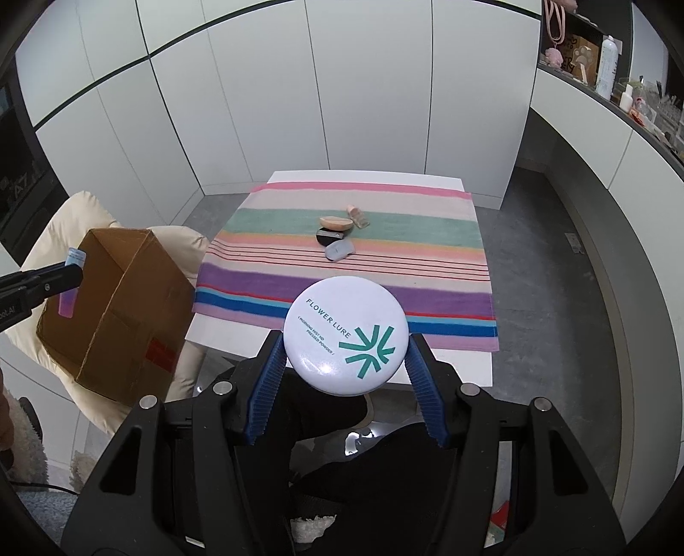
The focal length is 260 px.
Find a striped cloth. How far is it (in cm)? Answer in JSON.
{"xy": [421, 244], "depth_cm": 51.7}
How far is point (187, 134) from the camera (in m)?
1.183
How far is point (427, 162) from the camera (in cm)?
111.9
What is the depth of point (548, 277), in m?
0.930
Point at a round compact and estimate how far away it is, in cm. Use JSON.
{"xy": [345, 332], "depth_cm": 11.2}
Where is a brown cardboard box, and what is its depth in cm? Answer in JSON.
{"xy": [124, 294], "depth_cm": 31.2}
